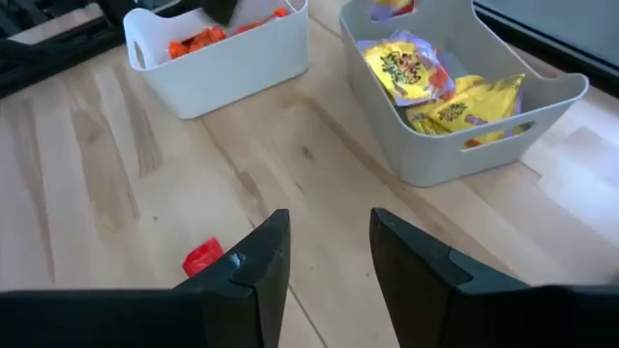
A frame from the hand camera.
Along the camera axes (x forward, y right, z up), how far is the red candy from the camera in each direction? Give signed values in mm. 255, -84, -68
